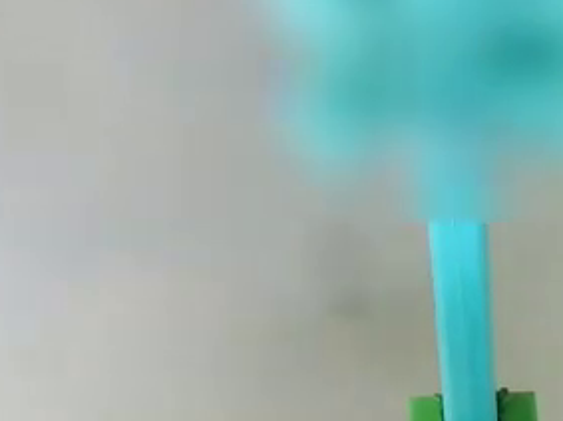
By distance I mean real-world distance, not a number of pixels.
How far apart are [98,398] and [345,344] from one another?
0.118 metres

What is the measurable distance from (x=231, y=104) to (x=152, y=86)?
0.032m

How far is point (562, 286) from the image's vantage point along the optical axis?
23.7 cm

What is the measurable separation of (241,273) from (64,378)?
10.6cm

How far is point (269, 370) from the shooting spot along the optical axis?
278 millimetres

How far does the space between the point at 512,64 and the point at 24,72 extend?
0.225 meters

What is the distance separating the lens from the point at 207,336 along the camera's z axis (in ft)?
0.927

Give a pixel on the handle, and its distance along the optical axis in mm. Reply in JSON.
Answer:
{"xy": [462, 318], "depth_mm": 125}

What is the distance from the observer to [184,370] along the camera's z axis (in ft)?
0.952

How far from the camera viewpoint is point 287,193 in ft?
0.847

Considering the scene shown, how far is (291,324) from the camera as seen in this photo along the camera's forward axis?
270mm

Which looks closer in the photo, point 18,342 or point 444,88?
point 444,88

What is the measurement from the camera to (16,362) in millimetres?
317

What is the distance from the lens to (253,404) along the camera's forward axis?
0.285 metres

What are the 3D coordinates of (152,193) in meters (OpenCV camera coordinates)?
(-0.050, -0.007, 0.274)

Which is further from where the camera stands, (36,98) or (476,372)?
(36,98)

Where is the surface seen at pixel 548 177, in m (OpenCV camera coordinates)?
(0.088, -0.011, 0.230)

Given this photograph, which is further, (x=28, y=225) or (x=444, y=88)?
(x=28, y=225)
